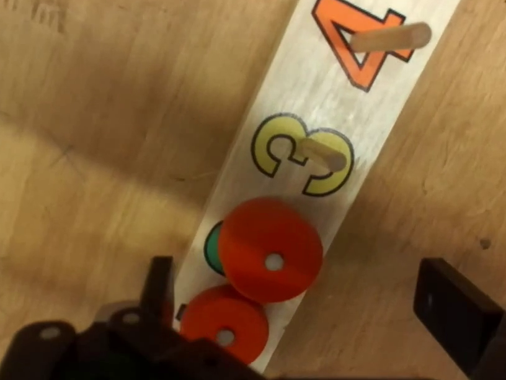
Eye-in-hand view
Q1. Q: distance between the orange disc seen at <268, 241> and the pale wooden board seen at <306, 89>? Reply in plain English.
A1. From the orange disc seen at <268, 241> to the pale wooden board seen at <306, 89> it is 6 cm.

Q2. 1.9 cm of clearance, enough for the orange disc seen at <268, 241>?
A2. No.

